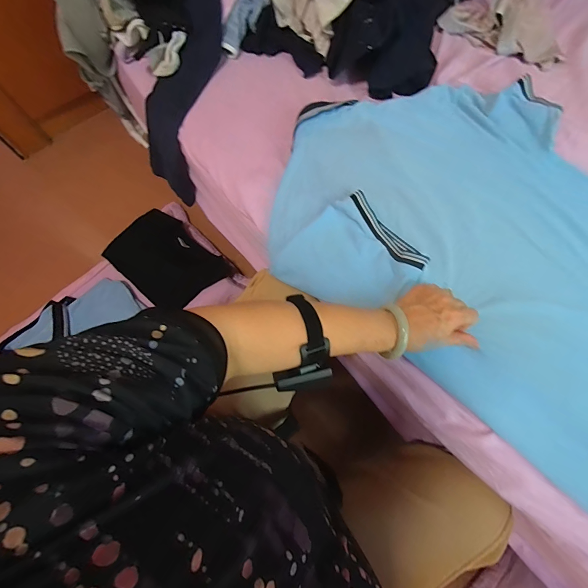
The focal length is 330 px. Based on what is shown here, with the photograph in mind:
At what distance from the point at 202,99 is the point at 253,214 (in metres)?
0.24

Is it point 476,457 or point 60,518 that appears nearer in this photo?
point 60,518

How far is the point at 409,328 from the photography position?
40.6 centimetres

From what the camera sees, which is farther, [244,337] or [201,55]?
[201,55]

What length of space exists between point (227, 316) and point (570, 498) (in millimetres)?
431

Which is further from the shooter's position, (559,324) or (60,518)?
(559,324)

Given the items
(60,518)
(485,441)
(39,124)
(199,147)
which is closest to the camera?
(60,518)

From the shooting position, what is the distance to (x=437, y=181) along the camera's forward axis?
51.7cm

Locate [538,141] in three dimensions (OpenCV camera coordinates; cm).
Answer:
(39.1, -24.4, 53.3)

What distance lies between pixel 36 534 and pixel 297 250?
0.40 metres

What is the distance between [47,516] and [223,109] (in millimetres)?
584

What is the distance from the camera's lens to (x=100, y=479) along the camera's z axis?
0.528 feet

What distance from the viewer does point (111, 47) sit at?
1.965 feet

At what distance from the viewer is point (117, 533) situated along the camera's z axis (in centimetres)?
15.4

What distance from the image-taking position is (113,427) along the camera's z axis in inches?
7.06

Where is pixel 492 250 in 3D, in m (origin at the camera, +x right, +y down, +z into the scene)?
(0.288, -0.063, 0.482)

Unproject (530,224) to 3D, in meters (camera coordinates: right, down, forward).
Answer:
(0.351, -0.103, 0.494)

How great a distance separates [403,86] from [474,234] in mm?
314

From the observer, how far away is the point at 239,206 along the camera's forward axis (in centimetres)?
53.3

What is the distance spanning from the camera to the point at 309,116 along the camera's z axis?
530mm

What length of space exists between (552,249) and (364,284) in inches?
10.89

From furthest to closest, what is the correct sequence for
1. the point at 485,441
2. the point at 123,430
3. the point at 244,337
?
the point at 485,441
the point at 244,337
the point at 123,430

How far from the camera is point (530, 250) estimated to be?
0.48 meters
